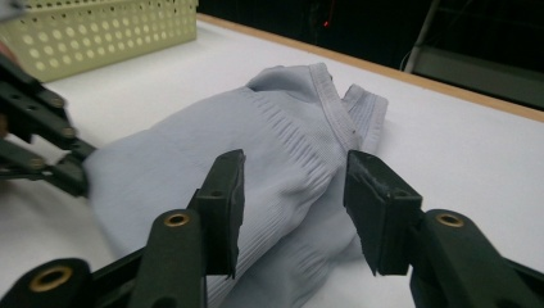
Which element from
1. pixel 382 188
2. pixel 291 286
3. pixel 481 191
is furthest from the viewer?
pixel 481 191

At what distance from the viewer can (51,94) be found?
0.643ft

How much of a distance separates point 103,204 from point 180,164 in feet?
0.170

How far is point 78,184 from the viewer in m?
0.180

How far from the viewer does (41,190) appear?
21.6cm

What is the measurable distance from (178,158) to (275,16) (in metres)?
1.659

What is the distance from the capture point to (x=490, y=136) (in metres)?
0.326

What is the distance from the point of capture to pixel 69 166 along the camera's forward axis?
183 millimetres

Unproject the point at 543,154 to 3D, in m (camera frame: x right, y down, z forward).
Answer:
(0.299, 0.001, 0.306)

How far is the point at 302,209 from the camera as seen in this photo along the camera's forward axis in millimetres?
171

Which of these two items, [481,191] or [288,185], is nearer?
[288,185]

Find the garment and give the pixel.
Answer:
[257, 143]

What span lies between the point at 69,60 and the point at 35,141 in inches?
5.99

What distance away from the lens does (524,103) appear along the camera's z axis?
142.7 cm

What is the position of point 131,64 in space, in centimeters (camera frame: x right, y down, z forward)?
(-20.5, -13.0, 40.7)

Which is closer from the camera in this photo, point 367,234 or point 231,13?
point 367,234

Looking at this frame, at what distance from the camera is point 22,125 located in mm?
192

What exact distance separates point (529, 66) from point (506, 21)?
25.6 centimetres
